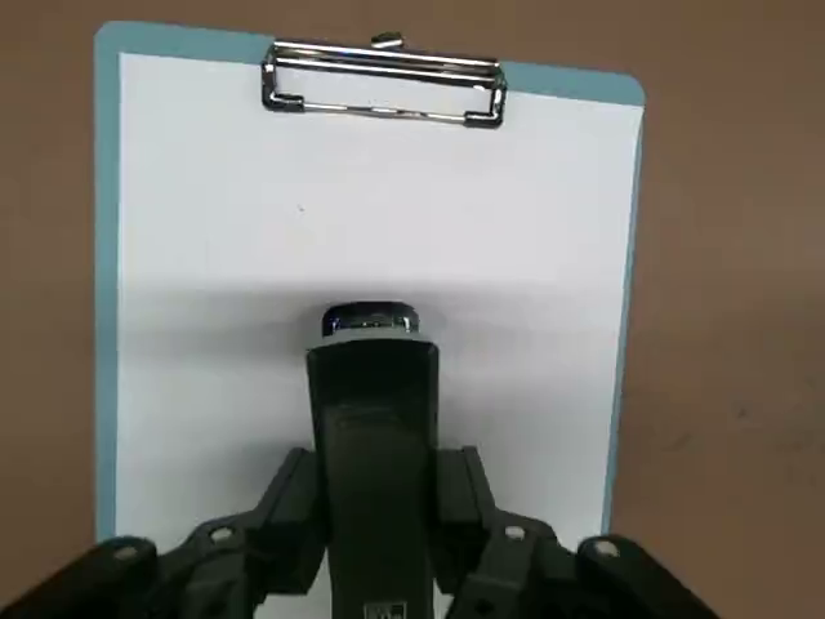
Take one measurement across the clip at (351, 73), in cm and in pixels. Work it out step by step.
Real size ≈ 9.7 cm
Endpoints: (261, 66), (507, 86)
Size in pixels = sqrt((507 - 261)^2 + (86 - 66)^2) = 247 px
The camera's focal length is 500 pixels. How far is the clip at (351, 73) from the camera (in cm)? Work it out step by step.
Depth = focal length * real size / size in pixels = 500 * 9.7 / 247 = 19.6 cm
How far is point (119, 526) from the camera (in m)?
0.20
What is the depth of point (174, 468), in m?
0.20
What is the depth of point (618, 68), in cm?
21.2
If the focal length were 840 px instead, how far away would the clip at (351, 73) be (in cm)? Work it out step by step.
Depth = focal length * real size / size in pixels = 840 * 9.7 / 247 = 33.0 cm
